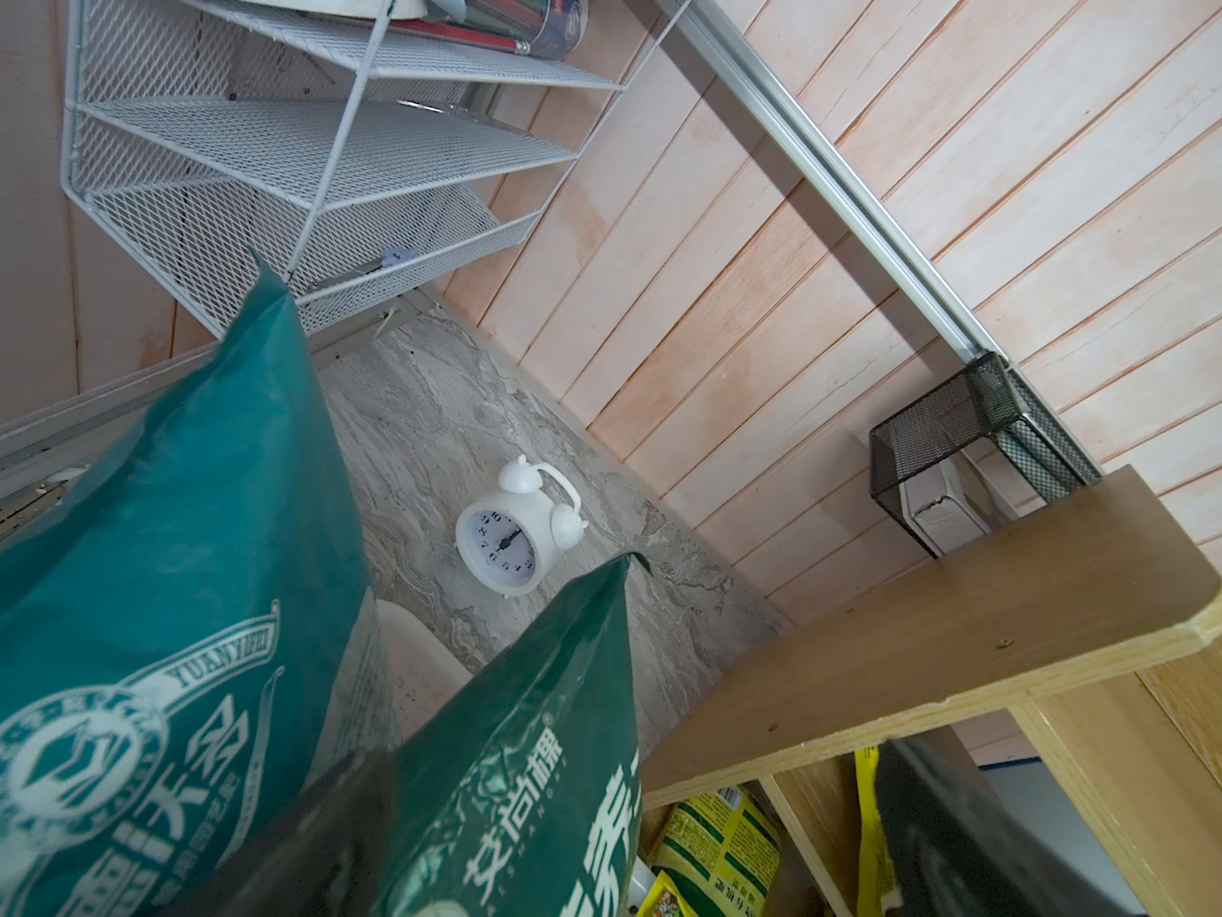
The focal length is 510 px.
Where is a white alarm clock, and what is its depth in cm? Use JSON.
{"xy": [518, 529], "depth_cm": 42.2}
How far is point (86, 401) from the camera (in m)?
0.372
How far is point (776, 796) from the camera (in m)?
0.305
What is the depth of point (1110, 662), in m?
0.202
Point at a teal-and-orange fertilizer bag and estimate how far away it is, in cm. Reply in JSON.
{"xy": [91, 785], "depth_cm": 7.9}
